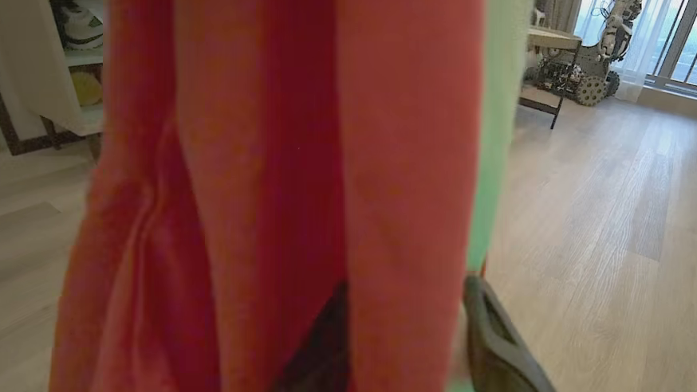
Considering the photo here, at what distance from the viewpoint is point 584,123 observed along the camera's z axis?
2.281m

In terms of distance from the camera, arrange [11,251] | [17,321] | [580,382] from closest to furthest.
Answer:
[580,382] → [17,321] → [11,251]

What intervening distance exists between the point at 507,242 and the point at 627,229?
47.6 cm

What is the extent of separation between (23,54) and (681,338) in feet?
6.345

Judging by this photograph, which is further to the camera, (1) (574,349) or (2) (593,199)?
(2) (593,199)

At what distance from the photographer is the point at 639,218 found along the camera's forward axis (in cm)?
126.7

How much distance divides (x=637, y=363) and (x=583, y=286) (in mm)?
245

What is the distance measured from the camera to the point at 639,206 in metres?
1.347

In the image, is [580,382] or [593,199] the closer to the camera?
[580,382]

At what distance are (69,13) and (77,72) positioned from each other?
158 mm

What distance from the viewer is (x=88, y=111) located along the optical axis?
134.9cm

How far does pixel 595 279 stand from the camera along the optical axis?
3.152ft

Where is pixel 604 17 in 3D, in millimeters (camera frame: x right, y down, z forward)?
(1854, -1313, 2732)

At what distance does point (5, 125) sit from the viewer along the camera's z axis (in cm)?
143.3

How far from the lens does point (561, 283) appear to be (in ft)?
3.100

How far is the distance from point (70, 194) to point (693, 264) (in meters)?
1.838

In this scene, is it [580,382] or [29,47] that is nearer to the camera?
[580,382]

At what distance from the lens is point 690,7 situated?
2.760 metres

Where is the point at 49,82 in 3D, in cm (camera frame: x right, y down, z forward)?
(-87.1, -33.0, 131.2)

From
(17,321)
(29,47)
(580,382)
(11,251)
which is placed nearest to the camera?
(580,382)

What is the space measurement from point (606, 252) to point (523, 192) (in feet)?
1.266

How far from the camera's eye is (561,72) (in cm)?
298.6

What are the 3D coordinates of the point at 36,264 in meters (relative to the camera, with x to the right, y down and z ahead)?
(-0.686, 0.154, 0.967)
